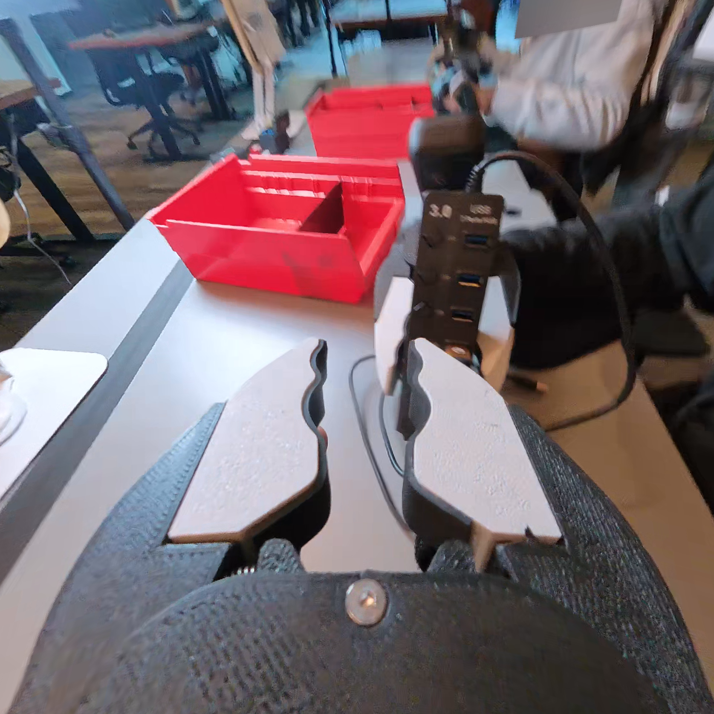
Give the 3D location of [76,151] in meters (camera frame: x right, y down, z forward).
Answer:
(-0.477, -0.349, 0.618)

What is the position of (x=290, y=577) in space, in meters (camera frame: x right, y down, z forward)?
(-0.010, 0.034, 0.052)

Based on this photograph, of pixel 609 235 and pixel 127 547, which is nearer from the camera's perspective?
pixel 127 547

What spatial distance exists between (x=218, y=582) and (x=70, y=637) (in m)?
0.02

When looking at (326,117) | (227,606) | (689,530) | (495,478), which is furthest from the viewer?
(326,117)

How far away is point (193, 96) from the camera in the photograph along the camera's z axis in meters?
4.07

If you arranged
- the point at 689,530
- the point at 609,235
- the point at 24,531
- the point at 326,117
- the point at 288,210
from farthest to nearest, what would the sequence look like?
the point at 326,117, the point at 288,210, the point at 609,235, the point at 24,531, the point at 689,530

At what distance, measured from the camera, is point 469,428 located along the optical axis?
85 millimetres

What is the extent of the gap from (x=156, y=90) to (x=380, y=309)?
152.72 inches

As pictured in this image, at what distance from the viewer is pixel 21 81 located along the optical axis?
1655 millimetres

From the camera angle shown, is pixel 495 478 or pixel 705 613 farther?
pixel 705 613

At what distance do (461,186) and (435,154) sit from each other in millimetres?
36

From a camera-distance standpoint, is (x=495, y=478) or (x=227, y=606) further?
(x=495, y=478)

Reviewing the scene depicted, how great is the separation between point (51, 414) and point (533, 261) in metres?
0.54

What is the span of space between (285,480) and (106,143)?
462.0 cm

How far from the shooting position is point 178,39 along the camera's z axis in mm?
2591

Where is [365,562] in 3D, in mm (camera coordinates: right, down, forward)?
(8, 160, 261)

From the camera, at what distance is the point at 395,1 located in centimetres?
239.7

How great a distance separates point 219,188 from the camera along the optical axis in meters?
0.56

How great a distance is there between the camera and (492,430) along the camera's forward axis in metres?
0.08

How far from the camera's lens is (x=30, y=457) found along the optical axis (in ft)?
1.15

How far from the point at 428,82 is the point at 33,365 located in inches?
40.62

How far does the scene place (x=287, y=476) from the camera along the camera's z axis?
0.240 ft
